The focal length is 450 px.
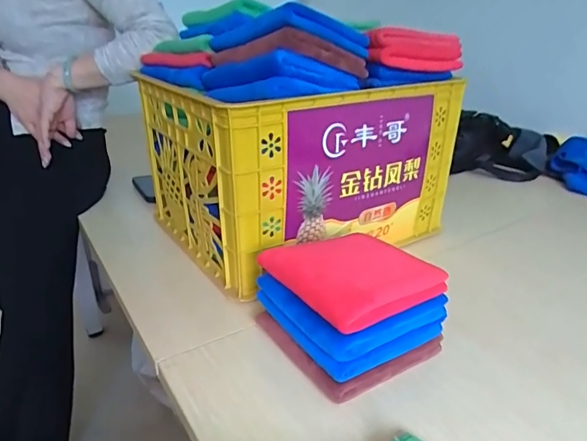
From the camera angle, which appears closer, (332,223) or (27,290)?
(332,223)

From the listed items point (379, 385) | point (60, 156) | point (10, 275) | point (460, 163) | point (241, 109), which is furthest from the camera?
point (460, 163)

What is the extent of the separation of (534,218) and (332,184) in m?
0.616

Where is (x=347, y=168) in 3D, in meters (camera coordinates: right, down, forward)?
(0.085, -0.080, 0.703)

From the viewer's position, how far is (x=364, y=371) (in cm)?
50.0

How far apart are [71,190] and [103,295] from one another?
116.3cm

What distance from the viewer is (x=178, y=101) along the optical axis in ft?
2.346

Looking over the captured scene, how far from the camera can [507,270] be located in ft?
2.745

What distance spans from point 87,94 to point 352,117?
65.2 cm

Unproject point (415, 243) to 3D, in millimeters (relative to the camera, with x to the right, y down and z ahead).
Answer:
(233, 45, 863)

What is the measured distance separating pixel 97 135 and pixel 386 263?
2.921ft

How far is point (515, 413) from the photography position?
490 millimetres

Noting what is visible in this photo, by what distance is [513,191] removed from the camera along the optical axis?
3.896ft

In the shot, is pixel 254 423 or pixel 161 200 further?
pixel 161 200

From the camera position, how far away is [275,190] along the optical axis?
2.098ft

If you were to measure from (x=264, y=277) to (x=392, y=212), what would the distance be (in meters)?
0.326

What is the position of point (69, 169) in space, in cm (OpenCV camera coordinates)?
(-54.9, -12.5, 110.5)

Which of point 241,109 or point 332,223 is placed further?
point 332,223

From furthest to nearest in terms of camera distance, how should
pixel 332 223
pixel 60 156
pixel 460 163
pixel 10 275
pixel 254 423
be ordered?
pixel 460 163 → pixel 10 275 → pixel 60 156 → pixel 332 223 → pixel 254 423

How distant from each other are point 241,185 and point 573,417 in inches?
18.48

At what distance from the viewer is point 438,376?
20.98 inches

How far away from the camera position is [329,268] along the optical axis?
1.757 ft

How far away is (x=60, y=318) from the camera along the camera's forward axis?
139.8 centimetres
